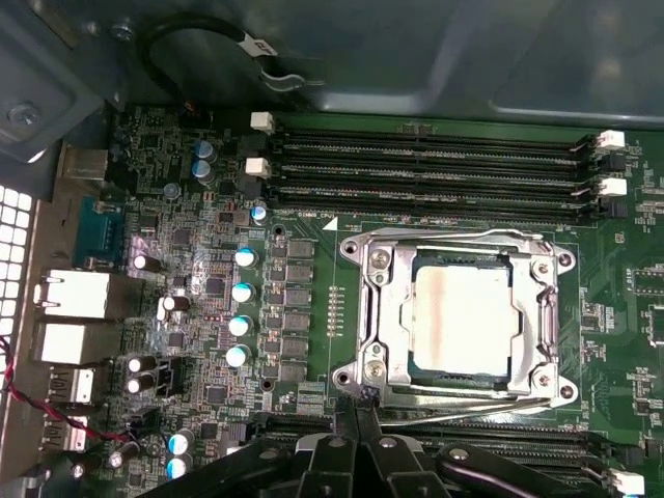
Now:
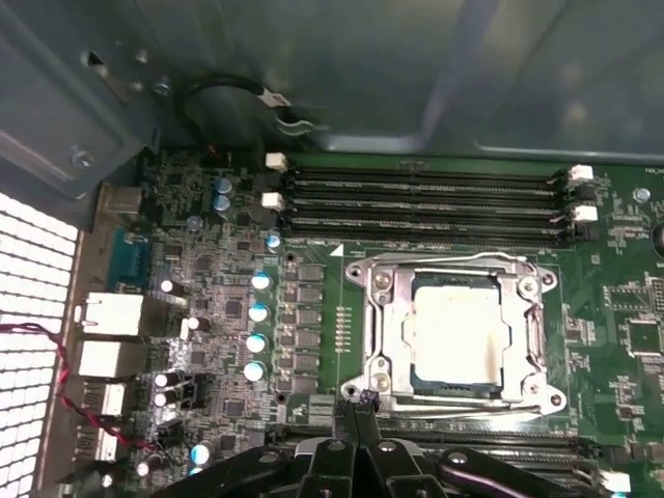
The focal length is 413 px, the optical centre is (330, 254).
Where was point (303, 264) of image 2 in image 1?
[292, 238]
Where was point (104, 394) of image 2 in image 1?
[72, 380]
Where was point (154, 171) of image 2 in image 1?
[125, 132]
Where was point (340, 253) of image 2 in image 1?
[334, 227]
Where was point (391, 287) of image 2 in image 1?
[390, 266]
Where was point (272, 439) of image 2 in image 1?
[255, 429]
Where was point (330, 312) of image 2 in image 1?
[321, 292]
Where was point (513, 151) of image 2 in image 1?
[532, 114]
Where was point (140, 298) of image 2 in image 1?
[106, 276]
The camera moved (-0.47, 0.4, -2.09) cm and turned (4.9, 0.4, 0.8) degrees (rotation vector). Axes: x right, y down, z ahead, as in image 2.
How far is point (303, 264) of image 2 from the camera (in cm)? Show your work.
Same point in image 1: (292, 238)
Lens distortion: small
With the camera's turn undone = (292, 238) rotated by (-4.9, -0.4, -0.8) degrees = (289, 274)
Parallax in x = 289 - 303 = -14 px
Pixels from centre = 289 - 330 = -41 px
Depth = (focal length * move right - pixels from centre * move ahead) / parallax = (413 * (-0.47) - (-41) * (-2.09)) / (-14) = (-194.11 - 85.69) / (-14) = -279.8 / (-14) = 20.0 cm
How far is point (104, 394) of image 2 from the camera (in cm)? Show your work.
Same point in image 1: (72, 380)
Lens distortion: small
With the camera's turn undone = (72, 380) rotated by (-4.9, -0.4, -0.8) degrees = (62, 424)
Parallax in x = 62 - 104 = -42 px
Pixels from centre = 62 - 330 = -268 px
Depth = (focal length * move right - pixels from centre * move ahead) / parallax = (413 * (-0.47) - (-268) * (-2.09)) / (-42) = (-194.11 - 560.12) / (-42) = -754.23 / (-42) = 18.0 cm
